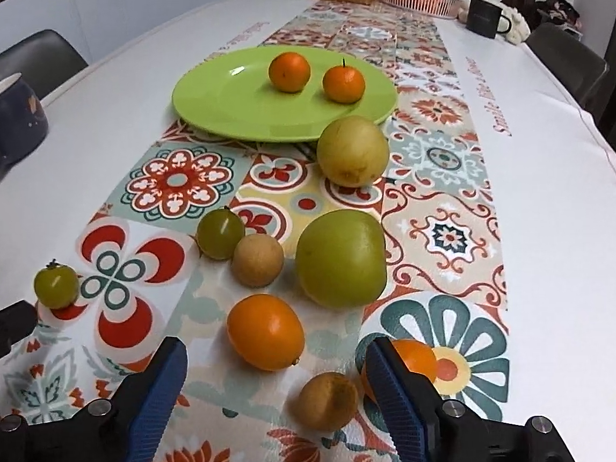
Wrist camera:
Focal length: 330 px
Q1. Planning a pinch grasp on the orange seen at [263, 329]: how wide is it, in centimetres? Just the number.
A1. 3.1

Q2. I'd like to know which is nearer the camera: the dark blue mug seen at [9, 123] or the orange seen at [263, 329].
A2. orange

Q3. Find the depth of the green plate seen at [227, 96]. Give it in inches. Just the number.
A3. 12.1

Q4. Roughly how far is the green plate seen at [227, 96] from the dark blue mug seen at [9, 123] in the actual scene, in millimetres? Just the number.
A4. 242

